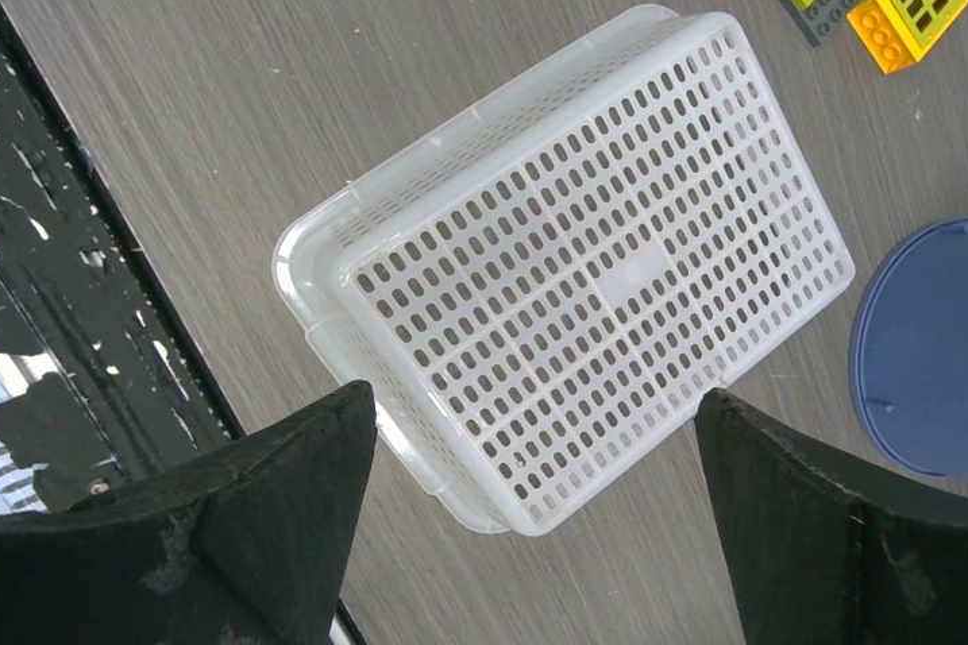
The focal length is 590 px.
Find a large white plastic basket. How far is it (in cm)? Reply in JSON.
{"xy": [563, 267], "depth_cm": 31.9}
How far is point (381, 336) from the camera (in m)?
0.297
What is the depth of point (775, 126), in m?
0.350
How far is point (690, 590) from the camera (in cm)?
49.3
